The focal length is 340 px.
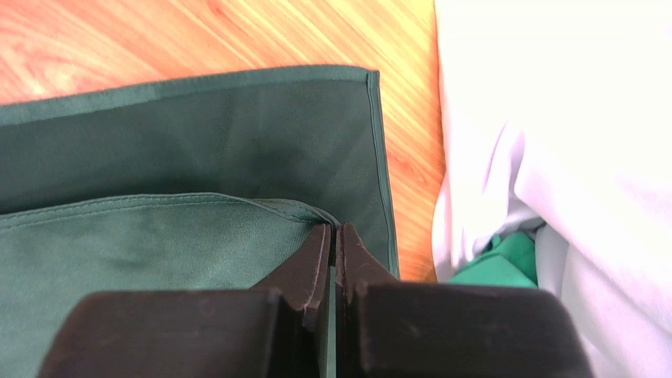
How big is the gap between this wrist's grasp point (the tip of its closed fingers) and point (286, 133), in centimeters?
6.6

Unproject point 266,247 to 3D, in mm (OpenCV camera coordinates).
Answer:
(-37, 34, 193)

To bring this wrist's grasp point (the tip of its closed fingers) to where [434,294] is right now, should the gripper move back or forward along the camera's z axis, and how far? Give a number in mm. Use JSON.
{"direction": "back", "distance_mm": 116}

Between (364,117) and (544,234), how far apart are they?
16.9cm

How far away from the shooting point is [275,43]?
0.177 metres

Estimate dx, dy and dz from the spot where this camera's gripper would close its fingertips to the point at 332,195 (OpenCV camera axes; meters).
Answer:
(0.001, -0.013, 0.060)

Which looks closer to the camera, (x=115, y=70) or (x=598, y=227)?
(x=115, y=70)

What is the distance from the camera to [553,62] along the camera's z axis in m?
0.249

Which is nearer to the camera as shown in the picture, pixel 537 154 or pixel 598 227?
pixel 598 227

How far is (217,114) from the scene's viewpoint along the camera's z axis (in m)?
0.172

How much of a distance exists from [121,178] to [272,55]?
9.7 cm

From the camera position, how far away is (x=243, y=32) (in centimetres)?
16.9

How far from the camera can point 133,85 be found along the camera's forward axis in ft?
0.511

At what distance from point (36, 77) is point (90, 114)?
2.3 centimetres

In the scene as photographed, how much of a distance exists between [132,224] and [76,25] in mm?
91

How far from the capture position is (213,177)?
0.179 metres

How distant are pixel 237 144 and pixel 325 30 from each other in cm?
7.9

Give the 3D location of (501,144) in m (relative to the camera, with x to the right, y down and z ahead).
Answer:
(0.124, -0.032, 0.246)

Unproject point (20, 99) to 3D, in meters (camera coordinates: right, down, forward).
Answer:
(-0.132, -0.038, 0.142)

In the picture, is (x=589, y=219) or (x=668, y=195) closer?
(x=668, y=195)

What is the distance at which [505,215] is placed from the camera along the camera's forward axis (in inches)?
9.94

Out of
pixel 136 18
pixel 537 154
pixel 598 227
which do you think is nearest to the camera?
pixel 136 18

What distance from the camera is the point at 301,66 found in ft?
0.600

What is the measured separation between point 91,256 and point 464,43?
24.4cm

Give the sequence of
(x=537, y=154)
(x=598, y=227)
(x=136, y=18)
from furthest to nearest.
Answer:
(x=537, y=154)
(x=598, y=227)
(x=136, y=18)

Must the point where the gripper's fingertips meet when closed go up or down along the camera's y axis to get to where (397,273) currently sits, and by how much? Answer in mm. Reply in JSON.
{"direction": "down", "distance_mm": 46}

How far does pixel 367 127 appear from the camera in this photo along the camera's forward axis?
0.680 feet
